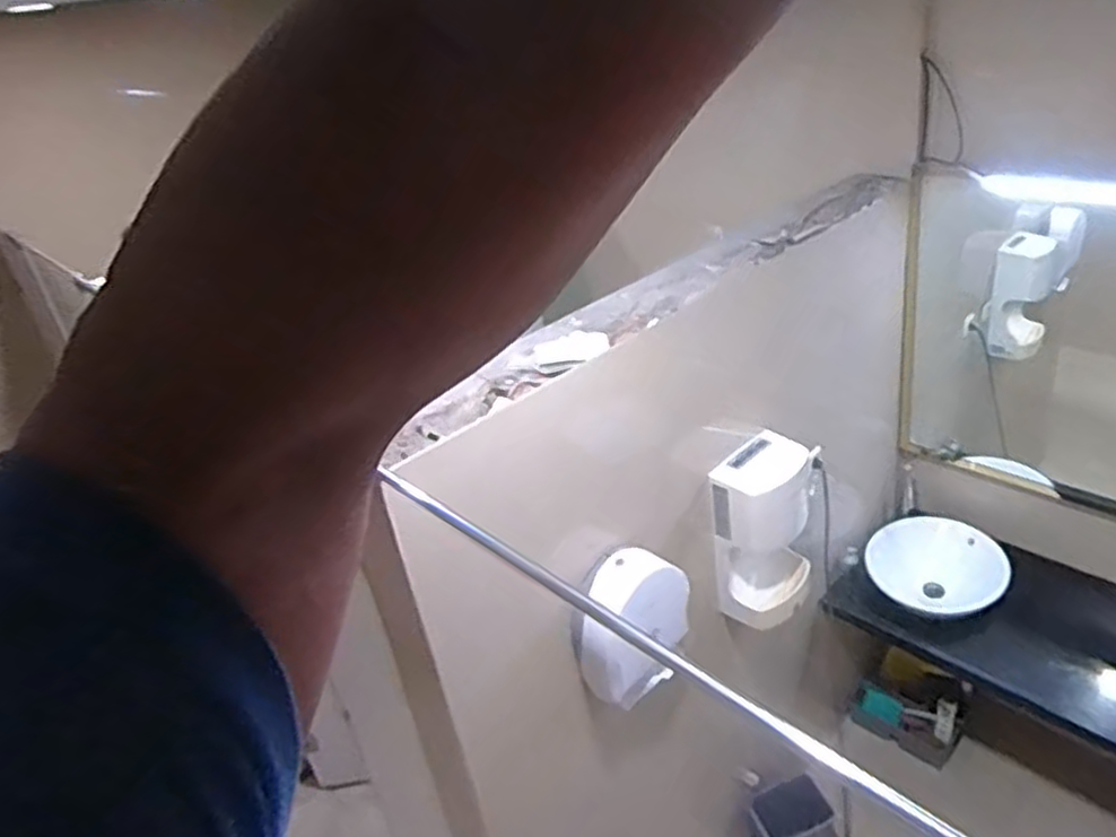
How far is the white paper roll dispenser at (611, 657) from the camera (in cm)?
174.1
